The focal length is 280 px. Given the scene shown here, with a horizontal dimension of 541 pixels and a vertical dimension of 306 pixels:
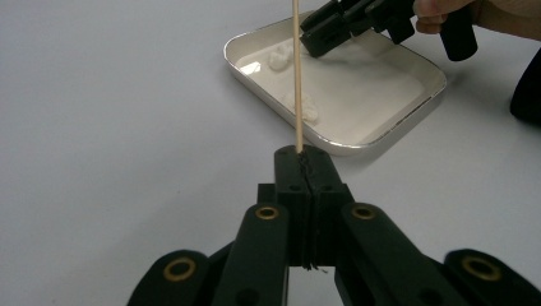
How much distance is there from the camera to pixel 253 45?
9.87 inches

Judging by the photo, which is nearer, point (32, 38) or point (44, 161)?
point (44, 161)

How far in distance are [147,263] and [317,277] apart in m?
0.09

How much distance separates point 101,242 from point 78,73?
151 mm

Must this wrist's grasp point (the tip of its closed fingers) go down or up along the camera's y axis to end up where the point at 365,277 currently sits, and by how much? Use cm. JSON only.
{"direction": "down", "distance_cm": 1.9}

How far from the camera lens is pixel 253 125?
0.658 ft

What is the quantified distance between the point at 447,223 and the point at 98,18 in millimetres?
344

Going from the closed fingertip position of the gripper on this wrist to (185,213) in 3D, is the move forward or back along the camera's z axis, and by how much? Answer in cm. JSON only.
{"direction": "forward", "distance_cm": 4.2}

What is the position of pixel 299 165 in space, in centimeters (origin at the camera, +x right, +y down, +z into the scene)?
(1.0, 0.4, 9.5)

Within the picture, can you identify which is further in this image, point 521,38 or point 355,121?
point 521,38

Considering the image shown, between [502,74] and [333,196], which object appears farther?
[502,74]

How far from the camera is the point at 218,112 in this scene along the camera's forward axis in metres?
0.20

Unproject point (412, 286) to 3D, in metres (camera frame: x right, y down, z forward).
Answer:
(0.024, 0.023, 0.046)

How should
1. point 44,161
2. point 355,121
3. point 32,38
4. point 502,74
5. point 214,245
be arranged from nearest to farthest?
point 214,245, point 44,161, point 355,121, point 32,38, point 502,74

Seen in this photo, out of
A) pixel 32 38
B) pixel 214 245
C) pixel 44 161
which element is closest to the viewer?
pixel 214 245

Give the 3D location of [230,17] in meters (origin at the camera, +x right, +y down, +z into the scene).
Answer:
(-0.042, -0.146, 0.297)

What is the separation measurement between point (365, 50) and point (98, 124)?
0.24 meters

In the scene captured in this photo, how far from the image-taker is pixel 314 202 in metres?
0.08

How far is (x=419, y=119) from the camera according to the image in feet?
0.73

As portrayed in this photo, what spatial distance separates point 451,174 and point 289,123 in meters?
0.12

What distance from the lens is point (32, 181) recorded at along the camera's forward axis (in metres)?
0.16

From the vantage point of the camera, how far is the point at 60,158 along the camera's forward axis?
0.551 ft

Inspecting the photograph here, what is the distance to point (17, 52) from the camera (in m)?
0.23

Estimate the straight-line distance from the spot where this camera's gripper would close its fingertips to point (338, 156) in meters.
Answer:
0.08

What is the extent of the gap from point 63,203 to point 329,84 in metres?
0.20

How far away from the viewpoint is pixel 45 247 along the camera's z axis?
13.6 cm

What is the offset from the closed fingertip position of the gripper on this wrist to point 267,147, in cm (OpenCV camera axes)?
(-1.2, -1.0, 7.7)
